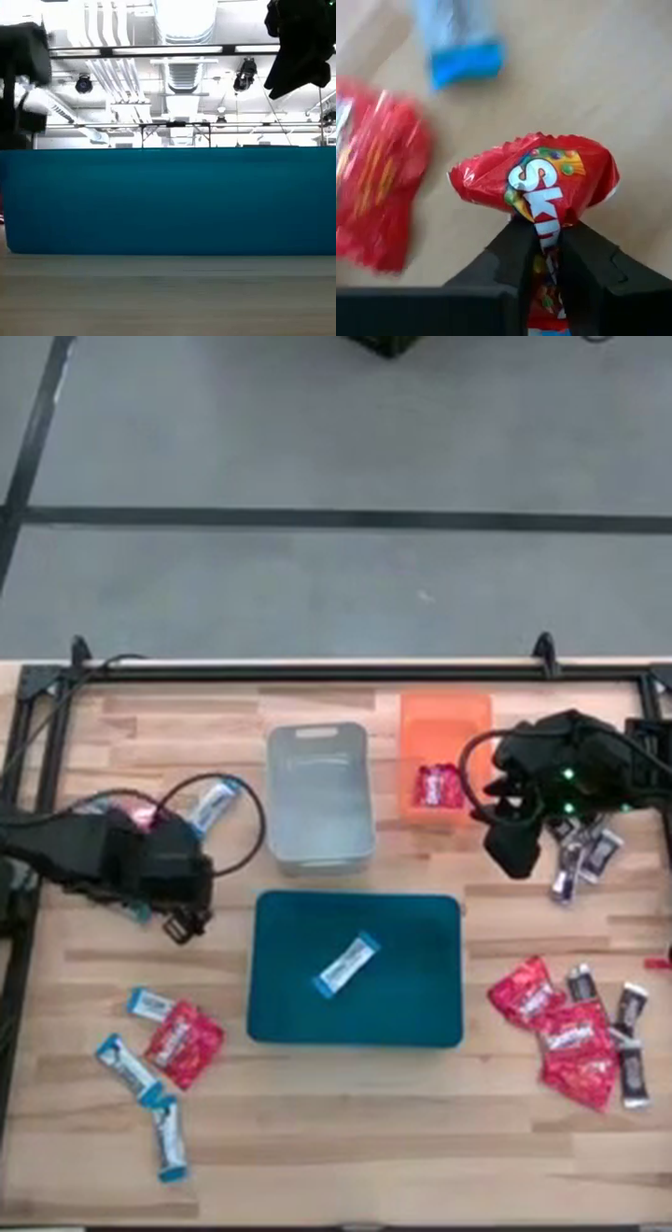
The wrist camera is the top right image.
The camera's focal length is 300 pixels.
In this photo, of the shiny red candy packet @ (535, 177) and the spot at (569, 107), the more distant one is the spot at (569, 107).
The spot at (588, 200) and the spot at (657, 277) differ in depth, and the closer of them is the spot at (657, 277).
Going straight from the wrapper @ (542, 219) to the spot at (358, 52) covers 12.5 cm.
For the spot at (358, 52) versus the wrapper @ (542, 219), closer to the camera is the wrapper @ (542, 219).
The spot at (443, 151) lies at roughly 14.1 cm from the camera.
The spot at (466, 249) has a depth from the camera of 13.9 cm.
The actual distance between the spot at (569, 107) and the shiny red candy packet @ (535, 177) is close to 5.2 cm.
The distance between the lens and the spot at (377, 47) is 14.7 cm.
